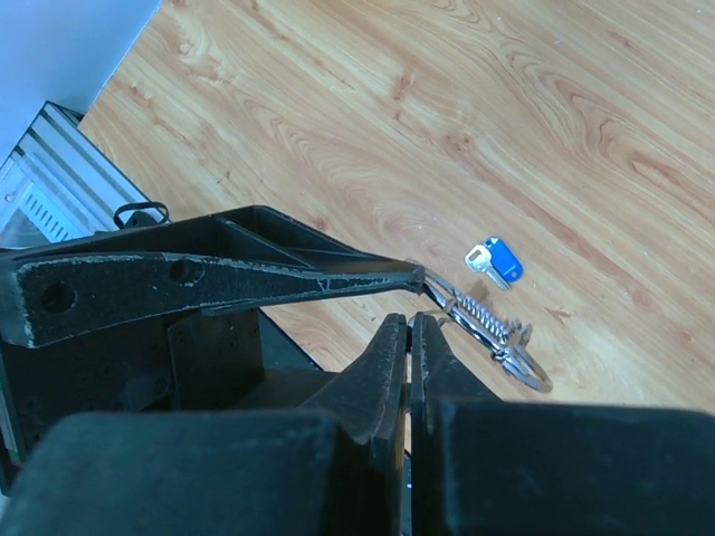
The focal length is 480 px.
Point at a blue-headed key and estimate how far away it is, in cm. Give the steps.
Location: (498, 262)
Edges: (477, 245), (513, 281)
Span in pixels = √((513 - 477)² + (281 - 245)²) = 51 px
Actual span ≈ 5.0 cm
Depth = focal length × actual span / span in pixels = 480 × 5.0 / 51 = 47.1 cm
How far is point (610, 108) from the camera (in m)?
0.45
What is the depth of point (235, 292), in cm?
15.0
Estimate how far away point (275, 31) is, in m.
0.54
